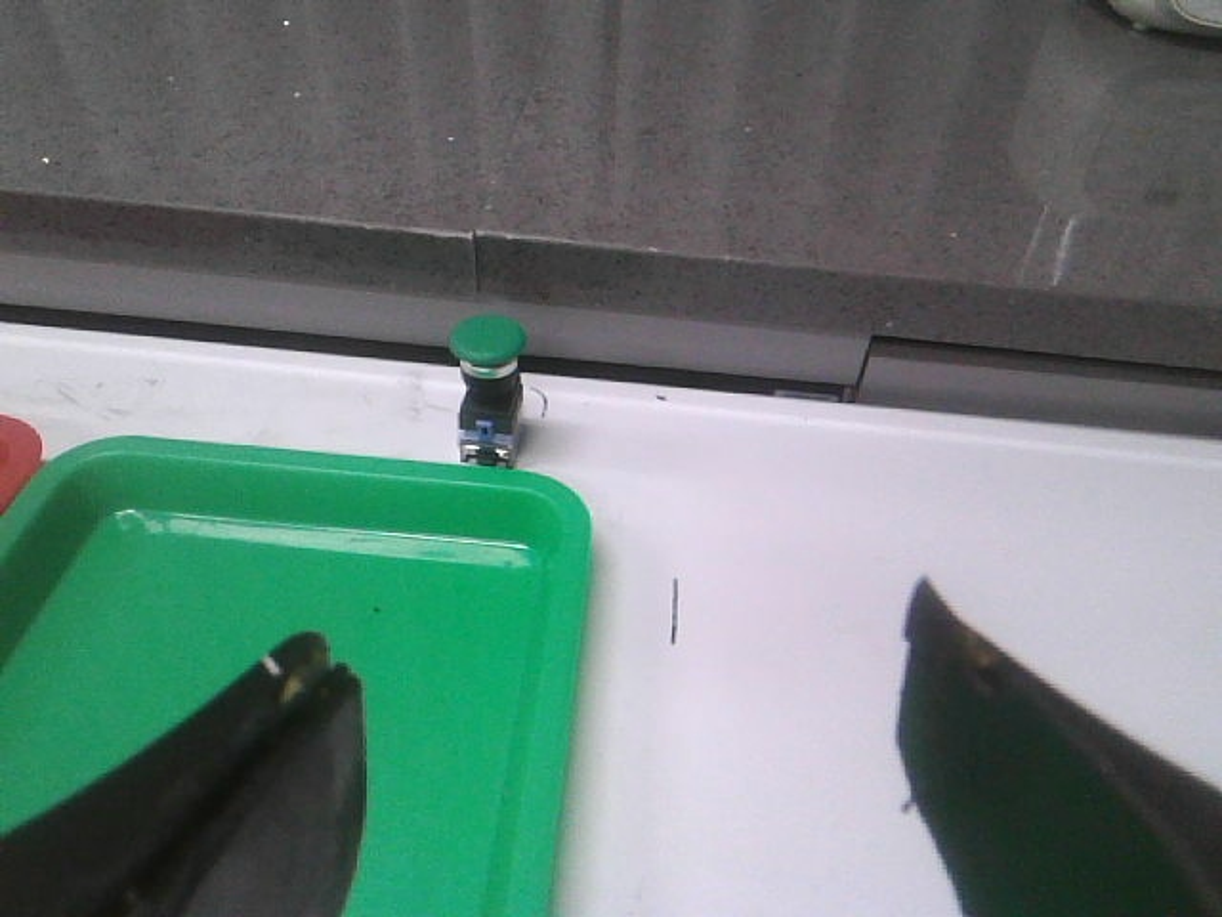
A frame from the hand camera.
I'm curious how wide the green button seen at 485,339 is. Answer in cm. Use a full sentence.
The span of the green button seen at 485,339 from edge to edge is 3.8 cm.
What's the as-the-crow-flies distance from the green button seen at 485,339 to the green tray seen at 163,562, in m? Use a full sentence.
Taking depth into account, the green button seen at 485,339 and the green tray seen at 163,562 are 0.184 m apart.
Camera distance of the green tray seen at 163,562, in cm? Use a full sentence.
The green tray seen at 163,562 sits 44.4 cm from the camera.
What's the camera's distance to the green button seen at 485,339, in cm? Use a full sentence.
The green button seen at 485,339 is at a depth of 47.0 cm.
